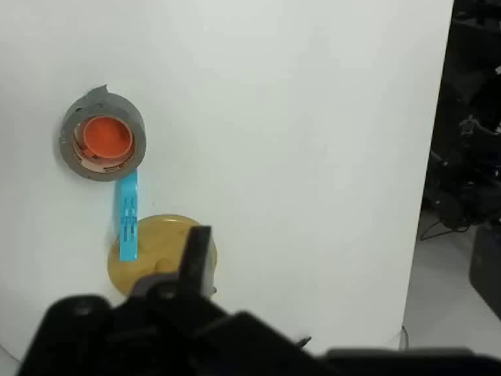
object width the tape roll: 0.10 m
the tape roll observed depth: 0.60 m
